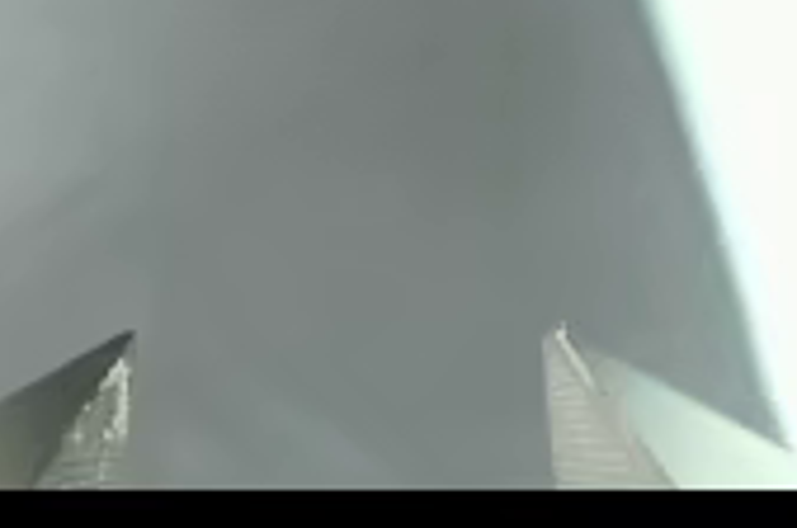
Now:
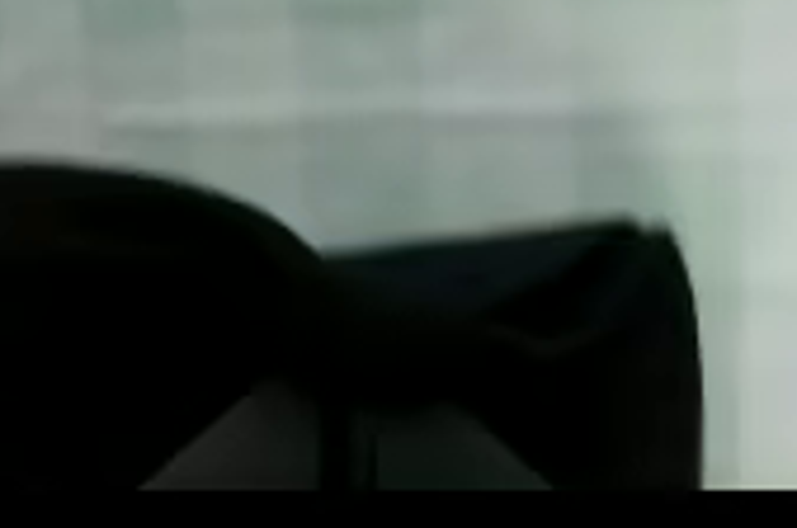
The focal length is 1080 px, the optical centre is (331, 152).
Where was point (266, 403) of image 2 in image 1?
on the gripper
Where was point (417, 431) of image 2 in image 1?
on the gripper
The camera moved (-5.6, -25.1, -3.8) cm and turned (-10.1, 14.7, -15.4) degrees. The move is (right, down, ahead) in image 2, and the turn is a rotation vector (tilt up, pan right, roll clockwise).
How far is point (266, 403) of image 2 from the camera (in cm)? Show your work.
In image 1: it moves with the camera, so can't triangulate
Estimated depth ≈ 15.9 cm
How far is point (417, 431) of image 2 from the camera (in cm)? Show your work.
In image 1: it moves with the camera, so can't triangulate
Estimated depth ≈ 14.8 cm
